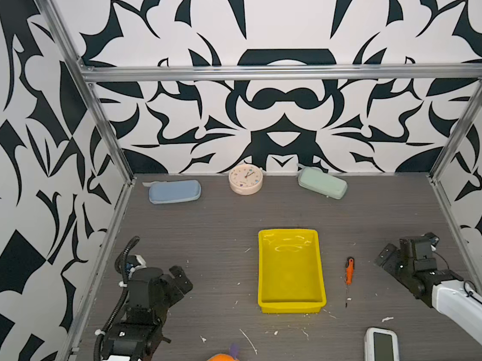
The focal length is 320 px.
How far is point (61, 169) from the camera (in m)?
0.888
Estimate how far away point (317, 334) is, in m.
0.860
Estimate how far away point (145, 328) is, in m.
0.563
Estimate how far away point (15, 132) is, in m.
0.729
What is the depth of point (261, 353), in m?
0.831
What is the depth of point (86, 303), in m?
0.970
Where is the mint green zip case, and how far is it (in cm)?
(327, 184), 118.3 cm
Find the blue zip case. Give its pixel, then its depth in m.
(174, 190), 1.151 m
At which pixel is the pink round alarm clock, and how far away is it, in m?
(245, 179), 1.185 m
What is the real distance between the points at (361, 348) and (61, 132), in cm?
100.3
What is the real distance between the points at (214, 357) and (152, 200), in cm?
60.4
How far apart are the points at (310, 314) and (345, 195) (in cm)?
45.9
